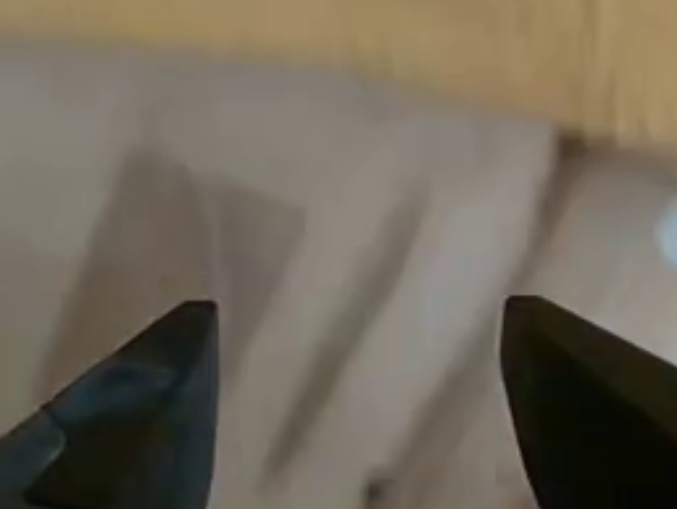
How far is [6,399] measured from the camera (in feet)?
0.64

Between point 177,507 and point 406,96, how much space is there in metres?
0.12

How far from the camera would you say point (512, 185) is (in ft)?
0.65

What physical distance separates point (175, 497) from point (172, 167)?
0.11m

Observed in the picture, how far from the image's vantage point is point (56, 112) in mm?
166

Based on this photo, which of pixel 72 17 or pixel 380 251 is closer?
pixel 72 17

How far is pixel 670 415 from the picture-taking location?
7.6cm

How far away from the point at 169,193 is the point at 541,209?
0.09 meters

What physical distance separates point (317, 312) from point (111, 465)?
5.49 inches

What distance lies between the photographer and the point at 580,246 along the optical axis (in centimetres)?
21.1

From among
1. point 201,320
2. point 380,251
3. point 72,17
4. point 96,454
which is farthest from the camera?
point 380,251

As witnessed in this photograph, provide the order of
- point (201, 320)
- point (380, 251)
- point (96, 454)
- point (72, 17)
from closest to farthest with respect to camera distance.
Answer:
1. point (96, 454)
2. point (201, 320)
3. point (72, 17)
4. point (380, 251)

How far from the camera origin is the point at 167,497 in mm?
77

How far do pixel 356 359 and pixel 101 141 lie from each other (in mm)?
83

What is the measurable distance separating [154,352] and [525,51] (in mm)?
125

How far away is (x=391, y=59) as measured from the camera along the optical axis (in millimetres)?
176

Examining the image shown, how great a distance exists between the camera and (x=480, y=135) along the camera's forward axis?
190mm

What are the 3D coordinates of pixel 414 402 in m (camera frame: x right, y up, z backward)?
(0.019, -0.037, -0.223)

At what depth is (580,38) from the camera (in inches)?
7.23

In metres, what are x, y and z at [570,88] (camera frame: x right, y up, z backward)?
(0.051, 0.037, -0.189)

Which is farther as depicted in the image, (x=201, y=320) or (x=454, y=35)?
(x=454, y=35)

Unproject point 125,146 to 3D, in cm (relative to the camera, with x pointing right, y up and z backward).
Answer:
(-4.4, 2.2, -17.2)
